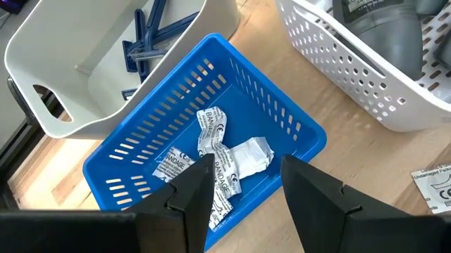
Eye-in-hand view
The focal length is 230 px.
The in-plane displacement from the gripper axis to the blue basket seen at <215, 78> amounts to 2.1 cm left and 2.8 cm up.
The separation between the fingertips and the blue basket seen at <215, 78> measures 11.1 cm.
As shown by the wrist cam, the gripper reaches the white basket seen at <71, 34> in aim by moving up.
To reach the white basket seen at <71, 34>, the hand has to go left.
